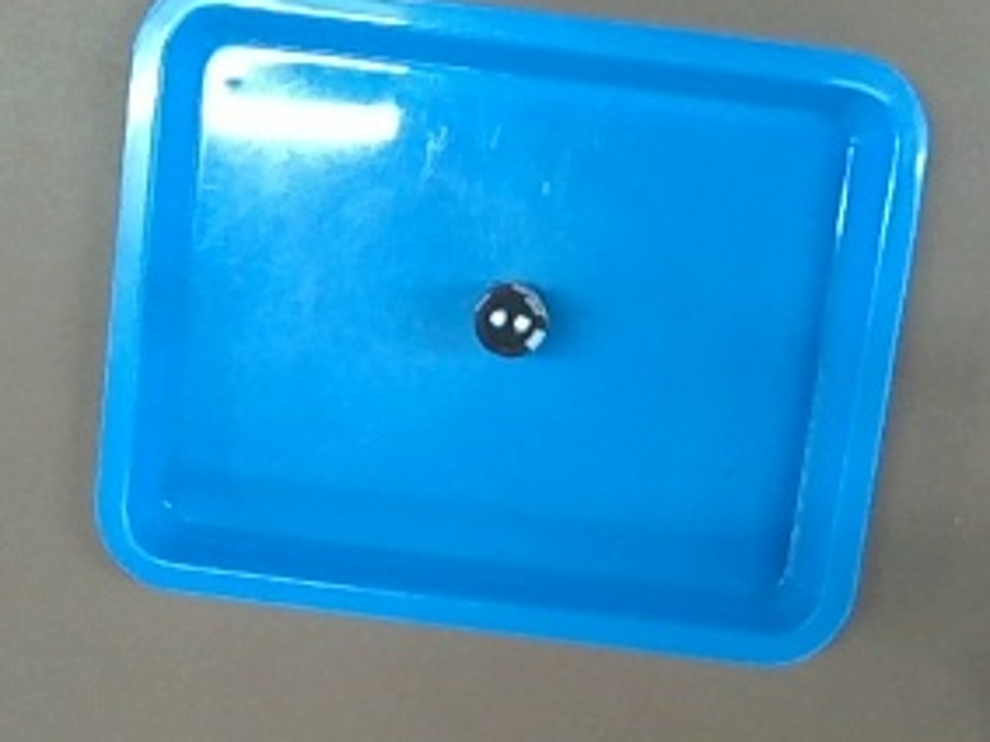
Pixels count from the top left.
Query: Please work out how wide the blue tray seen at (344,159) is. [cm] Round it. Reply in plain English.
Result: Roughly 33 centimetres.
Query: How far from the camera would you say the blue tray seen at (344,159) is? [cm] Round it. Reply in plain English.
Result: I'd say 59 centimetres.
